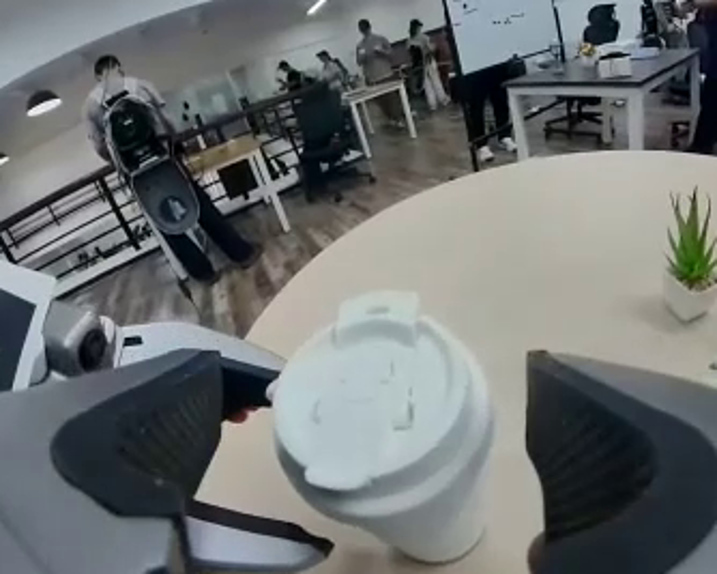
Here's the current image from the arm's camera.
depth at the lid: 11 centimeters
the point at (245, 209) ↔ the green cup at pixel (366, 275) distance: no green cup visible
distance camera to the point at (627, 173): 50 centimeters
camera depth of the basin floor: not in this picture
